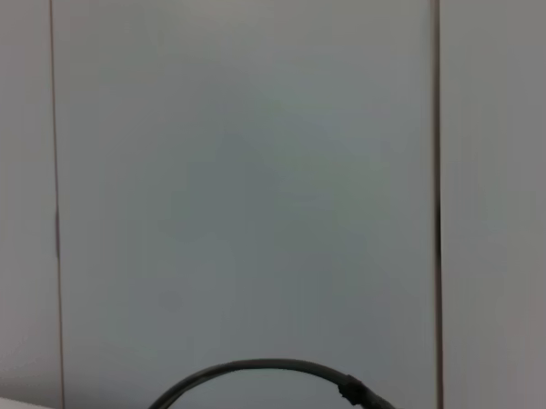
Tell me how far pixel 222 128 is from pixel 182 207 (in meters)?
0.085

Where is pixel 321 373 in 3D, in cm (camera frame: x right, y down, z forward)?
(4.1, 14.3, 46.7)

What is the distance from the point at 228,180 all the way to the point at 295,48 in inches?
5.02

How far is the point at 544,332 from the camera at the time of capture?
1.274ft

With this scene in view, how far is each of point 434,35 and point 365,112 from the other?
0.074 metres

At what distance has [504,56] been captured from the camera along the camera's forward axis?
0.389 metres

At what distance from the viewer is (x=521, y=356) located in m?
0.396

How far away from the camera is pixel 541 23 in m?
0.377

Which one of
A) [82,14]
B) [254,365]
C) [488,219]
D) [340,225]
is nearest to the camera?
[488,219]

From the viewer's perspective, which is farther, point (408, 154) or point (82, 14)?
point (82, 14)

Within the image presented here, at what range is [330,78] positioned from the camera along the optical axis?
1.466 ft

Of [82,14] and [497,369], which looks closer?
[497,369]

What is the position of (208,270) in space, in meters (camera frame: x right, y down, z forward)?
(-0.059, 0.061, 0.509)

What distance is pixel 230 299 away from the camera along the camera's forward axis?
1.643 feet

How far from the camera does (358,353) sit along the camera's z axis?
451 millimetres

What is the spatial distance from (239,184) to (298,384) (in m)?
0.181

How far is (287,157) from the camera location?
46.8 cm

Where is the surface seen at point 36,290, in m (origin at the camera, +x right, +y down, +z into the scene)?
(-0.254, 0.093, 0.602)

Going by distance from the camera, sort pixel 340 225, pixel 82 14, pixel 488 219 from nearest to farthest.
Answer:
1. pixel 488 219
2. pixel 340 225
3. pixel 82 14

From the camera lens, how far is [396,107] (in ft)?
1.394

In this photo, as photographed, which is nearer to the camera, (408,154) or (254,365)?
(408,154)

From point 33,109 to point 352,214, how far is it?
36.2 centimetres

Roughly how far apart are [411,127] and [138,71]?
267 millimetres
